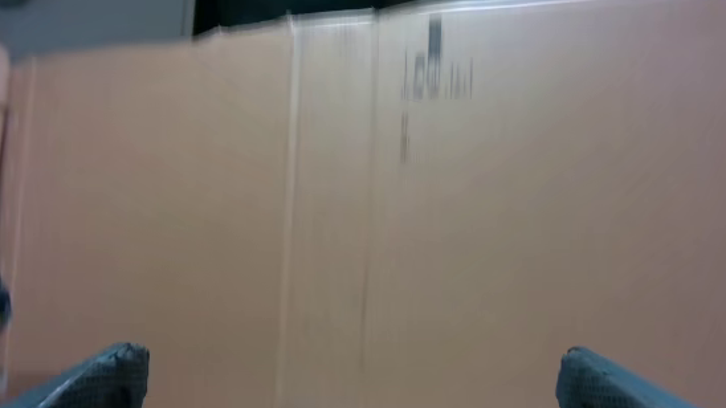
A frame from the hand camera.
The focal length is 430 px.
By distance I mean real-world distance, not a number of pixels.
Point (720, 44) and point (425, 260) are 0.489 m apart.
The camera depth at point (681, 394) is 0.555 m.
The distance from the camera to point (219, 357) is 0.732 m.
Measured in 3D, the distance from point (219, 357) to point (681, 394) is 0.683 m.
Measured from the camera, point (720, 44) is 0.580 m away.
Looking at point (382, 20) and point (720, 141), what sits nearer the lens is point (720, 141).
